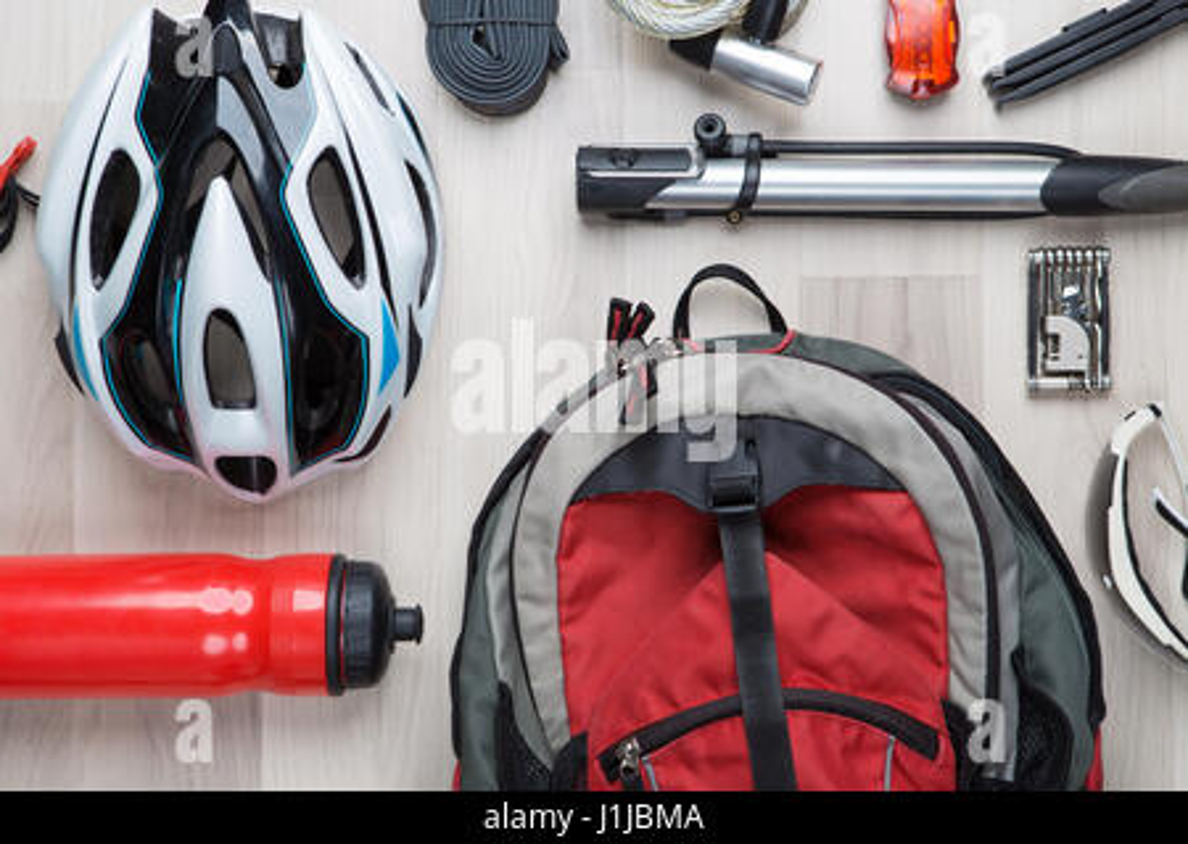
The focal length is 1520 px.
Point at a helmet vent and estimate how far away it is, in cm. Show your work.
Pixel: (429, 233)
Endpoints: (418, 170), (423, 304)
Span in pixels = sqrt((423 - 418)^2 + (304 - 170)^2) = 134 px
Real span: about 7.3 cm
Depth = focal length * real span / span in pixels = 1520 * 7.3 / 134 = 82.8 cm
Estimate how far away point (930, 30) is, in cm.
82.2
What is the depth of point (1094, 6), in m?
0.84
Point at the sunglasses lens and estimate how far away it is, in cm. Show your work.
Pixel: (1102, 515)
Endpoints: (1099, 581), (1107, 452)
Span in pixels = sqrt((1107 - 1099)^2 + (581 - 452)^2) = 129 px
Real span: about 7.2 cm
Depth = focal length * real span / span in pixels = 1520 * 7.2 / 129 = 84.8 cm
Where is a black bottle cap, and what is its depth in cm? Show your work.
Pixel: (365, 626)
Endpoints: (360, 687), (370, 563)
Span in pixels = sqrt((370 - 360)^2 + (687 - 563)^2) = 124 px
Real span: about 6.4 cm
Depth = focal length * real span / span in pixels = 1520 * 6.4 / 124 = 78.5 cm
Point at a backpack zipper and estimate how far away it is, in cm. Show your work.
Pixel: (795, 700)
Endpoints: (600, 758), (930, 726)
Span in pixels = sqrt((930 - 600)^2 + (758 - 726)^2) = 332 px
Real span: about 16.3 cm
Depth = focal length * real span / span in pixels = 1520 * 16.3 / 332 = 74.6 cm
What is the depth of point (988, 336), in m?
0.84
